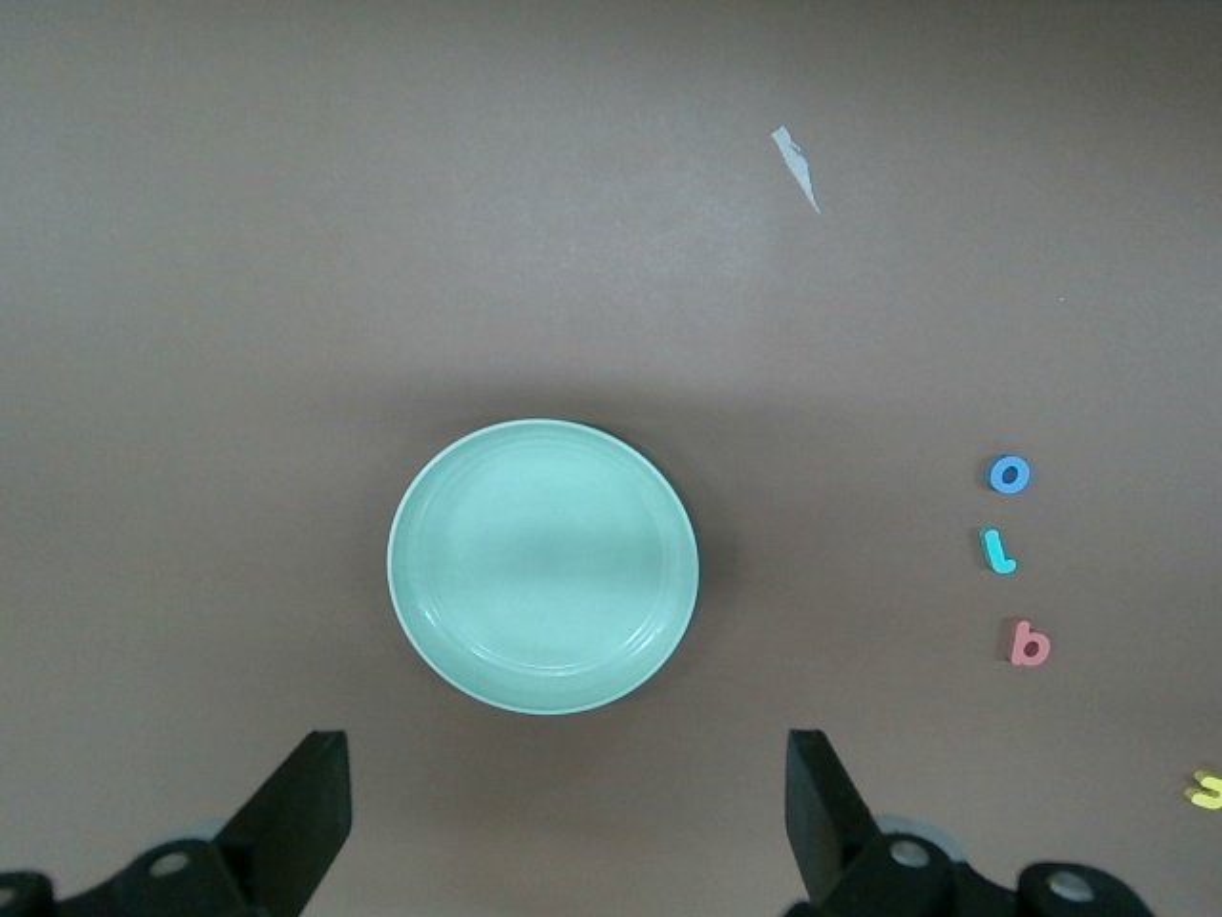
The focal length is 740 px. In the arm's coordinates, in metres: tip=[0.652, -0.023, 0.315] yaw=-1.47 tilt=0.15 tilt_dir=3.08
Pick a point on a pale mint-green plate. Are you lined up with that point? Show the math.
Pale mint-green plate: at (545, 568)
Where the gripper would land: (612, 448)
Error right in the picture ≈ -0.046 m
Error up in the picture ≈ -0.082 m
Picture right, in the arm's axes = (cos(yaw), sin(yaw)) = (cos(-1.47), sin(-1.47)) = (0.101, -0.995)
Picture up, in the arm's axes = (-sin(yaw), cos(yaw)) = (0.995, 0.101)
Move = error right × picture right + error up × picture up = -0.046 × (0.101, -0.995) + (-0.082) × (0.995, 0.101) = (-0.086, 0.037) m
Target = tip + move = (0.652, -0.023) + (-0.086, 0.037) = (0.566, 0.014) m
Length of the move = √((-0.086)² + 0.037²) = 0.094 m
Lined up (within 0.02 m)? 0.094 ≥ 0.02, so no
